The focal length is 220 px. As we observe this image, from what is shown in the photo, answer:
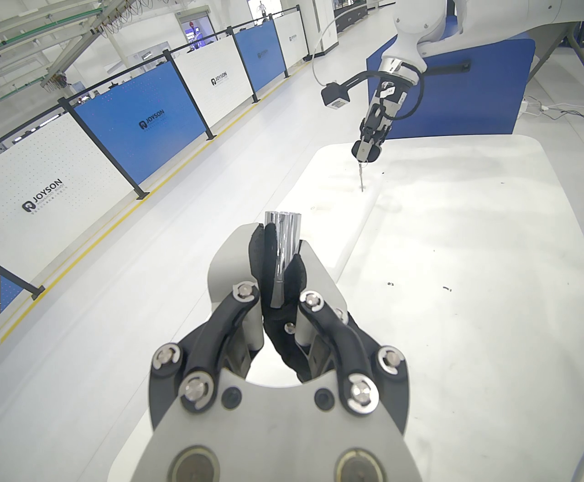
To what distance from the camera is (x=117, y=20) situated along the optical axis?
3.535 metres

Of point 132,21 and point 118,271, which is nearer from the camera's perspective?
point 118,271

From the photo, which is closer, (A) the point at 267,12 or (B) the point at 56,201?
(B) the point at 56,201

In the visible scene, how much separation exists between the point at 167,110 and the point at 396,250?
3.397m

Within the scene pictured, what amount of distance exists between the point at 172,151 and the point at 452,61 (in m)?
3.202

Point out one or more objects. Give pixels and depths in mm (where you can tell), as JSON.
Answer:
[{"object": "lock", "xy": [283, 229], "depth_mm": 120}, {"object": "key", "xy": [361, 176]}]

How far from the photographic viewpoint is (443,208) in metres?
0.438

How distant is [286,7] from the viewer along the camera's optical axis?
14.502 ft

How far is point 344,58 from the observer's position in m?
4.182

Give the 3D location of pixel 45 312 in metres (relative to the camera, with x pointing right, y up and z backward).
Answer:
(-2.016, -0.585, -1.736)

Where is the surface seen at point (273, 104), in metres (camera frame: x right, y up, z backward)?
(-0.094, 2.350, -3.594)

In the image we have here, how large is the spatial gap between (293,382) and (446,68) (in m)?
0.805

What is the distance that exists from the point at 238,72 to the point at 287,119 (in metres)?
1.674

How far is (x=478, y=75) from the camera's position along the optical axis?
1.674 ft

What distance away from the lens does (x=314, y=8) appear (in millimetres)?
4315

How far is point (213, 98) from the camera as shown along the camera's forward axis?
335.2 cm

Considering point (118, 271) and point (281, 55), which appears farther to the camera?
point (281, 55)

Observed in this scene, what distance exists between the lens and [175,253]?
170.0 centimetres
